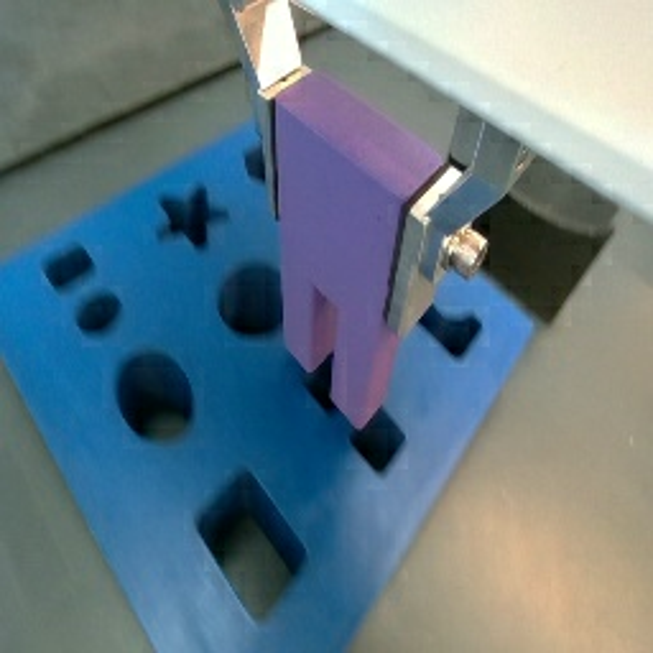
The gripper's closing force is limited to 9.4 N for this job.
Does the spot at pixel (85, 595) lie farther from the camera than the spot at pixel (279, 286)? no
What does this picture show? A robot gripper is holding a purple two-pronged block above a blue board with holes of various shapes.
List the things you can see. Metal gripper fingers, purple block, blue board with holes, grey surface
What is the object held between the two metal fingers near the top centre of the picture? It is a purple block with two prongs at its lower end.
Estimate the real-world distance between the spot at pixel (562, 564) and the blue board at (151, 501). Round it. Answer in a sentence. My estimate is 22 cm.
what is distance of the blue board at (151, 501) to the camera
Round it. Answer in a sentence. Its depth is about 17 cm.
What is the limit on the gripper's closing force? The closing force is limited to 9.4 N.
